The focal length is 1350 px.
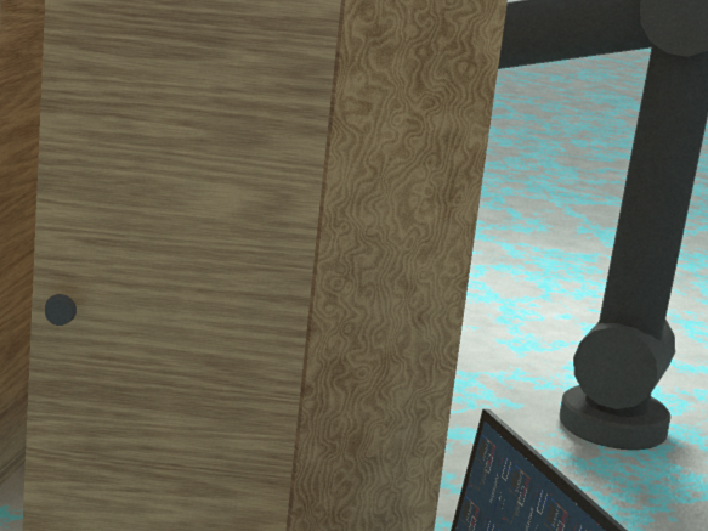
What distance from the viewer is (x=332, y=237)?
3.881 feet

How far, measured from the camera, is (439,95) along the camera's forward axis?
1.201 m

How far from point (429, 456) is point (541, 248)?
134.4 cm

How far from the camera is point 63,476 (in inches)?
48.52

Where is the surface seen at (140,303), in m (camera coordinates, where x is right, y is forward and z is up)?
(-0.187, 1.182, -0.033)

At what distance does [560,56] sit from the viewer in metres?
1.710

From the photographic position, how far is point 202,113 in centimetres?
113.1

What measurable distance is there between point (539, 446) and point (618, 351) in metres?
0.157

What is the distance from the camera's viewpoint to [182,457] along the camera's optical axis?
1.226 m

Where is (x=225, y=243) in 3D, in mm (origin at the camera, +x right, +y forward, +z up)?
(-111, 1166, 19)

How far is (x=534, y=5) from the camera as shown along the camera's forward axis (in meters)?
1.702

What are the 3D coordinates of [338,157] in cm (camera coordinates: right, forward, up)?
(-1.4, 116.0, 9.3)

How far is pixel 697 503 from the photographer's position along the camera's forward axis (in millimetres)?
1637

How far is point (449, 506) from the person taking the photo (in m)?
1.558
